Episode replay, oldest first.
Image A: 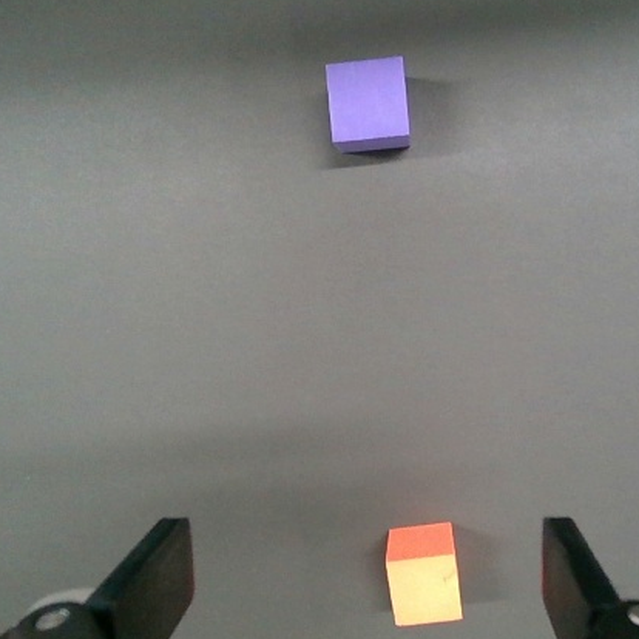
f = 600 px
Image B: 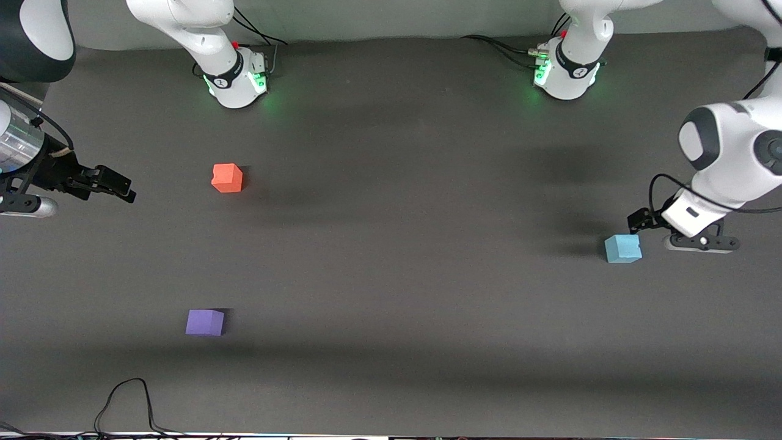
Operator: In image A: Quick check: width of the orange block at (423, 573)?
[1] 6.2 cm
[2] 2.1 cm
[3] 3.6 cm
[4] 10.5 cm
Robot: 1
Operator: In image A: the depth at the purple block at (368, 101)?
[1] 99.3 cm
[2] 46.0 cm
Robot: 2
